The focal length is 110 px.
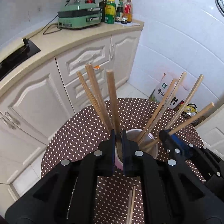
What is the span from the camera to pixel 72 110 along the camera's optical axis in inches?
32.49

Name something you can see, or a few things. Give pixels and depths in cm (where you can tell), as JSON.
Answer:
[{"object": "black hob", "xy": [10, 58]}, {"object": "round dotted table", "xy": [83, 138], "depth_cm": 28.3}, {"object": "chopstick", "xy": [112, 96]}, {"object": "pink cup", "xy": [152, 148], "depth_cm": 18.6}, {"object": "green appliance", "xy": [79, 16]}]

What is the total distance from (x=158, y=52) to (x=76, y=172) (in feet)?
3.37

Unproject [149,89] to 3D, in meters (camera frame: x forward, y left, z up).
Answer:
(1.154, -0.429, 0.260)

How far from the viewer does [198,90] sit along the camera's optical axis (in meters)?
0.71

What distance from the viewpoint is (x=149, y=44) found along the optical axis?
0.79 meters

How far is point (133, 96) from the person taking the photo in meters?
1.24

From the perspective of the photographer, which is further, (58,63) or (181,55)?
(181,55)

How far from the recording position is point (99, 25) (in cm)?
57.6

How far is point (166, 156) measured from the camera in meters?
0.26

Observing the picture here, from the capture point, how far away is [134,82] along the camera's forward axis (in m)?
1.25

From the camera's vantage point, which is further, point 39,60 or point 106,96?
point 106,96

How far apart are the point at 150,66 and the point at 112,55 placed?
1.446 feet

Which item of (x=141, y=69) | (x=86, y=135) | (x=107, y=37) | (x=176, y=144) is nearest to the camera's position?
(x=176, y=144)

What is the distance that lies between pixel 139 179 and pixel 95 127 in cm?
19.0

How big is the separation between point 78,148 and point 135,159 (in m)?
0.23

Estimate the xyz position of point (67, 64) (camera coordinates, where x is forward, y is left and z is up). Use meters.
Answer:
(0.497, 0.246, 0.253)

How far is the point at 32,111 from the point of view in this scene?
48.5 centimetres
